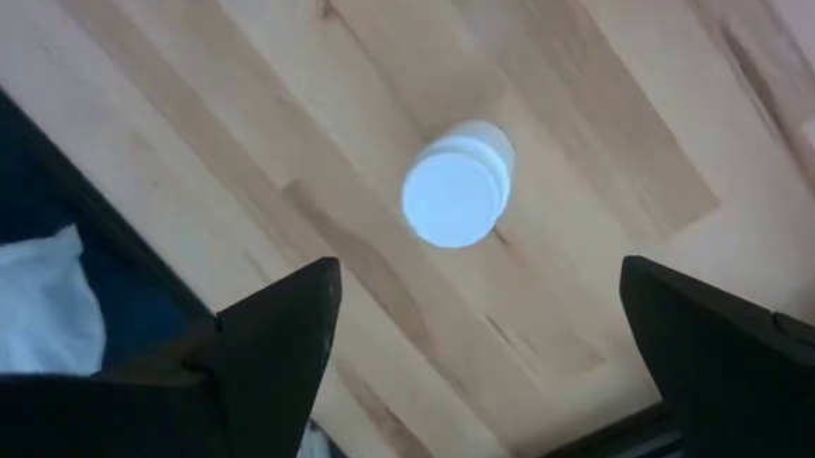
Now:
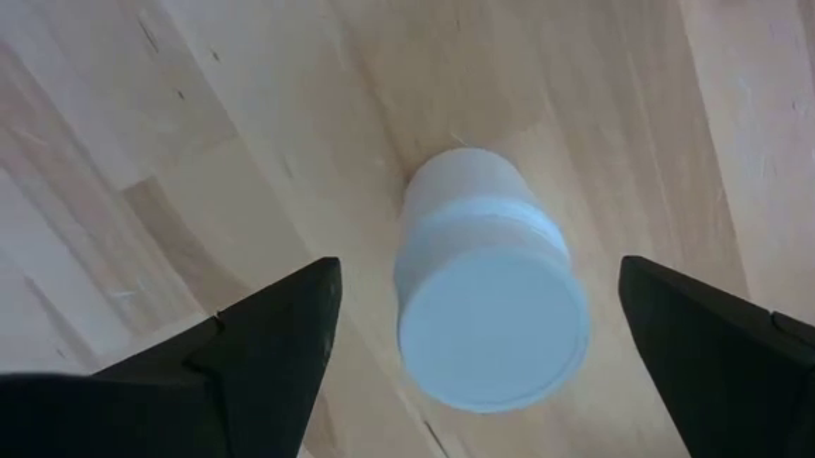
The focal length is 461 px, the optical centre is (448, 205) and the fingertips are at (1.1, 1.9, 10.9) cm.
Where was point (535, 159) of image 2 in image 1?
[514, 123]
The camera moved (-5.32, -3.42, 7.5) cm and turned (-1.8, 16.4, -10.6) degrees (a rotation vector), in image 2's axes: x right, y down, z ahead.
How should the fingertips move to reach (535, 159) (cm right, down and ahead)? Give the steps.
Match in image 1: (514, 123)
Lens distortion: small
Without the rotation = (514, 123) rotated by (1.8, -16.4, 10.6) degrees = (397, 110)
Disparity in x = 397 - 535 = -138 px
Pixels from centre = 397 - 448 = -51 px
Depth = (focal length * move right - pixels from centre * move ahead) / disparity = (461 * (-5.32) - (-51) * 7.5) / (-138) = (-2452.52 - (-382.5)) / (-138) = -2070.02 / (-138) = 15.0 cm
Right of the camera = (x - centre x) * depth / focal length = (535 - 448) * 15.0 / 461 = 2.8 cm
Down from the camera = (y - centre y) * depth / focal length = (159 - 205) * 15.0 / 461 = -1.5 cm
Offset = (right, down, depth) - fingertips = (2.8, -1.5, 15.0) - (1.1, 1.9, 10.9) = (1.7, -3.4, 4.1) cm
If I closed now, would that point be between the fingertips? no
